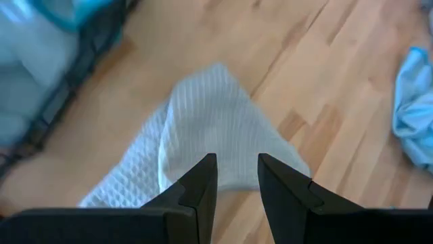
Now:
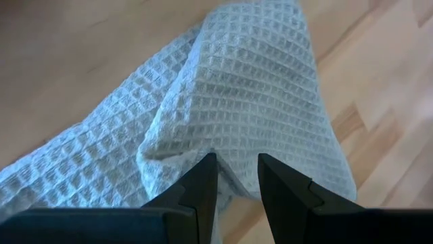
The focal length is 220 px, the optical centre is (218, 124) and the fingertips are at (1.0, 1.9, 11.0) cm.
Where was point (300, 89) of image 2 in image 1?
[242, 113]
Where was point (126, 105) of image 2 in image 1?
[140, 149]
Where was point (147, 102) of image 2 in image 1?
[150, 145]
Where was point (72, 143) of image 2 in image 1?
[116, 174]
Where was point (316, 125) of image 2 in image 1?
[263, 132]
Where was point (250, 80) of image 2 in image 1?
[206, 116]
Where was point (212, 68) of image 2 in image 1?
[182, 115]
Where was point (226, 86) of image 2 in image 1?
[192, 123]
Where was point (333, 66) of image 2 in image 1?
[266, 91]
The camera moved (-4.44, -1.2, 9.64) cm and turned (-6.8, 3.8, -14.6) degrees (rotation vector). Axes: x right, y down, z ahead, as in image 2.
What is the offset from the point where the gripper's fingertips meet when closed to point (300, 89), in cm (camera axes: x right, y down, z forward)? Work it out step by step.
In image 1: (242, 113)
Lens distortion: small
Without the rotation = (242, 113) rotated by (6.8, -3.8, 14.6) degrees = (233, 92)
Parallax in x = 233 - 300 = -67 px
Pixels from centre = 233 - 218 = 15 px
Depth = (focal length * move right - pixels from centre * move ahead) / parallax = (220 * (-4.44) - 15 * 9.64) / (-67) = (-976.8 - 144.6) / (-67) = -1121.4 / (-67) = 16.7 cm
Right of the camera = (x - centre x) * depth / focal length = (300 - 218) * 16.7 / 220 = 6.2 cm
Down from the camera = (y - centre y) * depth / focal length = (89 - 124) * 16.7 / 220 = -2.7 cm
Offset = (right, down, depth) - fingertips = (6.2, -2.7, 16.7) - (1.0, 1.9, 11.0) = (5.2, -4.6, 5.7) cm
Between the fingers? no
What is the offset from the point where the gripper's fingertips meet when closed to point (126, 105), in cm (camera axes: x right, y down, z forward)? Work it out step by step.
In image 1: (140, 149)
Lens distortion: small
Without the rotation = (140, 149) rotated by (6.8, -3.8, 14.6) degrees = (123, 101)
Parallax in y = 101 - 105 = -4 px, too small to triangulate
Estimated depth ~ 11.8 cm
Right of the camera = (x - centre x) * depth / focal length = (126 - 218) * 11.8 / 220 = -4.9 cm
Down from the camera = (y - centre y) * depth / focal length = (105 - 124) * 11.8 / 220 = -1.0 cm
Offset = (right, down, depth) - fingertips = (-4.9, -1.0, 11.8) - (1.0, 1.9, 11.0) = (-5.9, -2.9, 0.8) cm
Between the fingers? no
